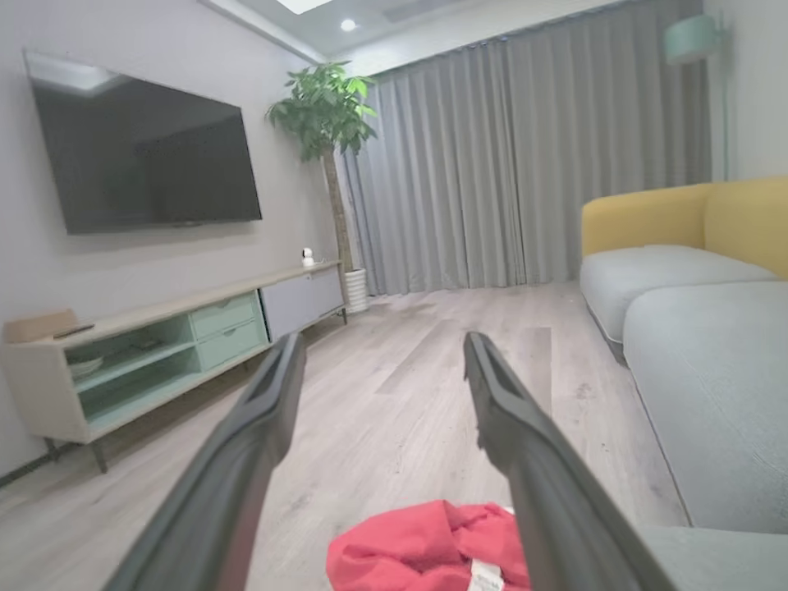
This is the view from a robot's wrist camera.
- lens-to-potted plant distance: 2.94 m
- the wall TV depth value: 1.89 m
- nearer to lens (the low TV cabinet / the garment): the garment
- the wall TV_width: 0.72 m
